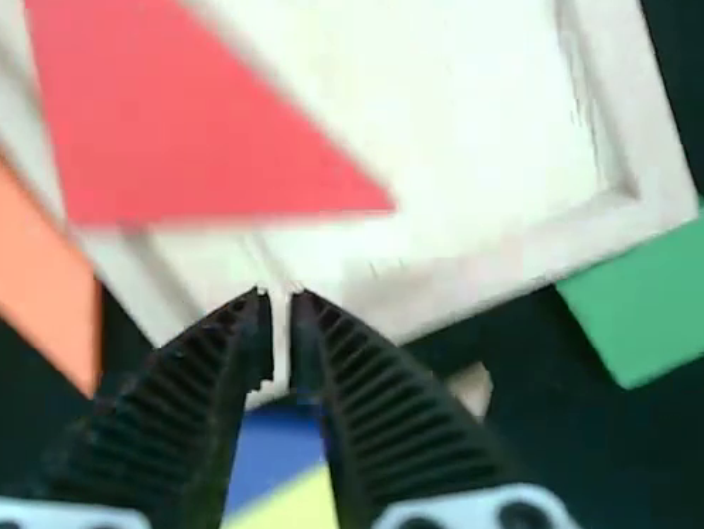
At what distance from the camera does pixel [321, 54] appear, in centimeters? 12.7
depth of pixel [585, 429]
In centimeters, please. 19.2
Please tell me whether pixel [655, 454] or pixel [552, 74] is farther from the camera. pixel [655, 454]
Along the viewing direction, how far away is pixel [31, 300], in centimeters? 14.7
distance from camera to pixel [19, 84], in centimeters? 12.3
